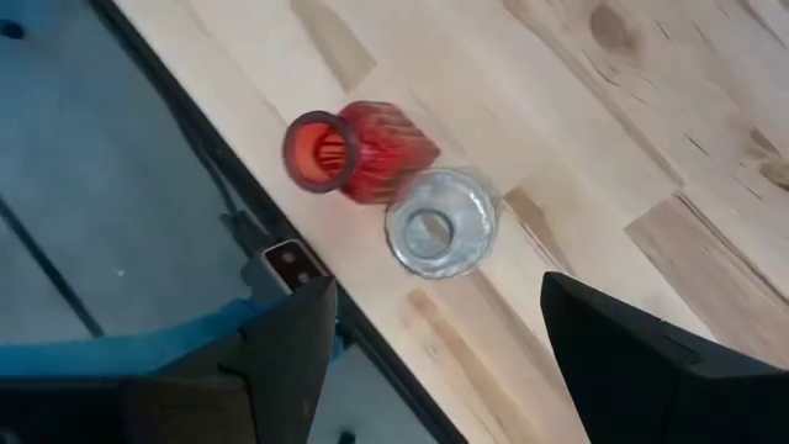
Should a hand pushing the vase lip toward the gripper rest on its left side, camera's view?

yes

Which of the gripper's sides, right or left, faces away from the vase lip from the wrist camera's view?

right

